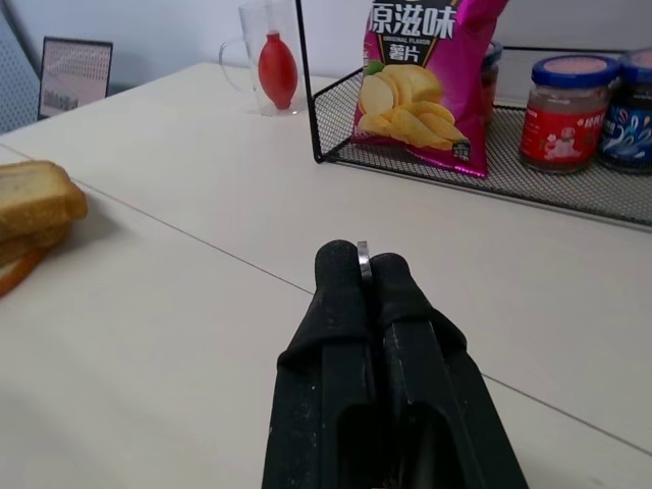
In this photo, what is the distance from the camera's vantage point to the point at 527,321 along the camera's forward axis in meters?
0.228

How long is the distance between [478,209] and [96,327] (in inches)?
11.58

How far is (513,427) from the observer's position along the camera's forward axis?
0.593 feet

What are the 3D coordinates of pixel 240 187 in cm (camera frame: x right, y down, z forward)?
(-7.9, -5.5, 39.2)

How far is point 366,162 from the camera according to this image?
0.398 m

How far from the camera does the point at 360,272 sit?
0.091 meters

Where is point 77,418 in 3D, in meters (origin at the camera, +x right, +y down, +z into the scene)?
(-0.129, 0.093, 0.207)

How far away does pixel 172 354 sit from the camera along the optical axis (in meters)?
0.235

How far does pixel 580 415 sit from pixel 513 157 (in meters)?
0.267

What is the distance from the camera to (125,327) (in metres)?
0.257

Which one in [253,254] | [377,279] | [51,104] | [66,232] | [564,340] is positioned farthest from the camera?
[51,104]

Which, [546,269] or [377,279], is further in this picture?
[546,269]

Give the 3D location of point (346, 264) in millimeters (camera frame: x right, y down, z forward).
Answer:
(6, 5, 92)

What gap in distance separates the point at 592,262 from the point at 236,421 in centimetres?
24.2

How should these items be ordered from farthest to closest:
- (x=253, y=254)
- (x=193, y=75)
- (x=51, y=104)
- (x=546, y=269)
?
(x=51, y=104), (x=193, y=75), (x=253, y=254), (x=546, y=269)

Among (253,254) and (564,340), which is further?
(253,254)

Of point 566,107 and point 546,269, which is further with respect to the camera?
point 566,107

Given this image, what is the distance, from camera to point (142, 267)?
12.09 inches

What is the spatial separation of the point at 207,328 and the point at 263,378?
5.5 cm

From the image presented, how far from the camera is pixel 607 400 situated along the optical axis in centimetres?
18.6

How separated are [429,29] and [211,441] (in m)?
0.319

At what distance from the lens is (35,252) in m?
0.320

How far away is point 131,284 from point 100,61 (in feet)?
2.816
